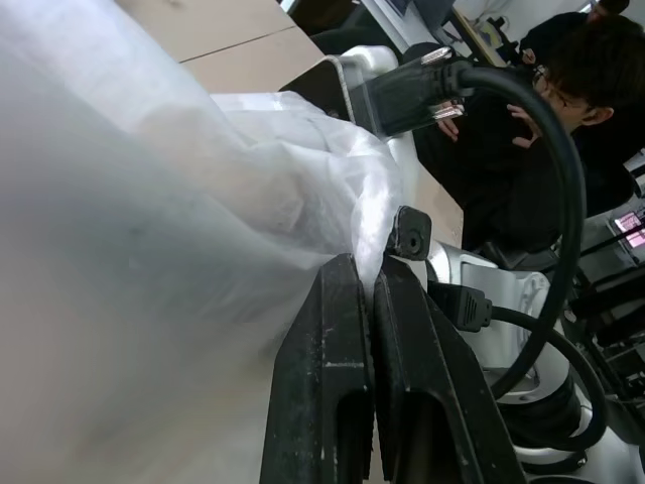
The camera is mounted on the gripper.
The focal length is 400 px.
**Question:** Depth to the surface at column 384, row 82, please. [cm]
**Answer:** The surface at column 384, row 82 sits about 13.5 centimeters away.

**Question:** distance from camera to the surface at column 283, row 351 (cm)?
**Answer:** About 6.6 centimeters.

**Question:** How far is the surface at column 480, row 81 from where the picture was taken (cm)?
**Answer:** Roughly 10.9 centimeters.

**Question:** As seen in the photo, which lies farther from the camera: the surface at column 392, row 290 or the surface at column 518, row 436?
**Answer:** The surface at column 518, row 436 is farther.

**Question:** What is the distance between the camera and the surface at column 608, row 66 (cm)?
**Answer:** Estimated at 83.5 centimeters.

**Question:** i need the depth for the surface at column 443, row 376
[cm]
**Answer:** That's 6.0 centimeters.

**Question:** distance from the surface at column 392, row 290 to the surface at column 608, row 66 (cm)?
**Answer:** About 104.2 centimeters apart.

